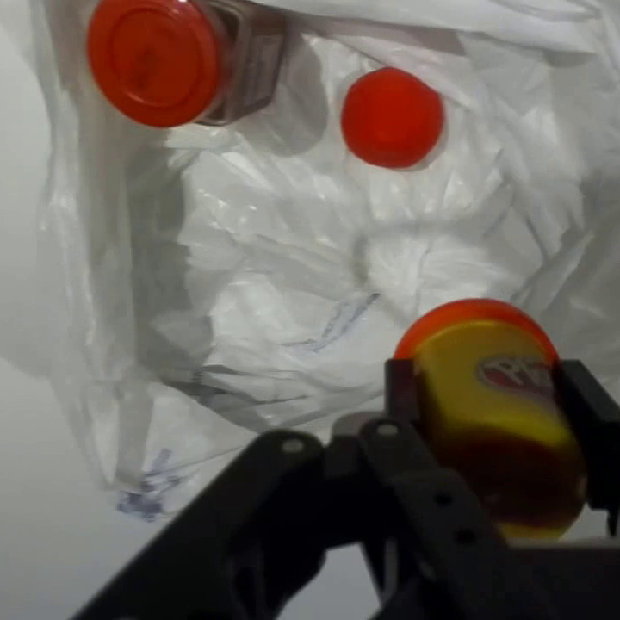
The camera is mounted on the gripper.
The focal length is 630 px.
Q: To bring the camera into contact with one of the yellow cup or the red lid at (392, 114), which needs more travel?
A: the red lid
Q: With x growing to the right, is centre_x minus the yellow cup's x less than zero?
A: yes
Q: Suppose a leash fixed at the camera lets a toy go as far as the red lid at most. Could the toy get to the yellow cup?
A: yes
